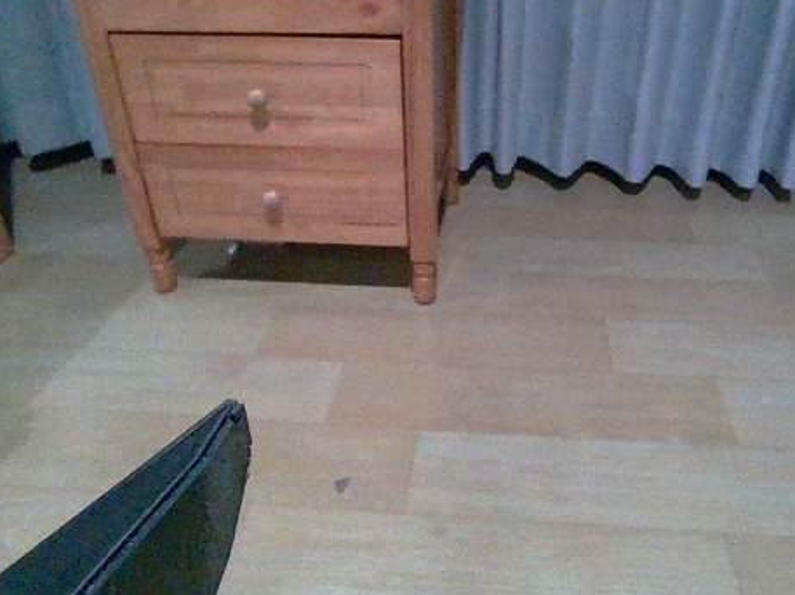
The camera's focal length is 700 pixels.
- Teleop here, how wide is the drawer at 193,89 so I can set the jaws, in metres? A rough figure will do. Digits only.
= 0.14
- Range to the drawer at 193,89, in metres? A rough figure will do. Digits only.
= 0.91
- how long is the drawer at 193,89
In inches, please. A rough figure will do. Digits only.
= 15
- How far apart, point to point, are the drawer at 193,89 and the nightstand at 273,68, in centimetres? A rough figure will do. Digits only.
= 12
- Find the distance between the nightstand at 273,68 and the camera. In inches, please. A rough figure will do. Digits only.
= 35
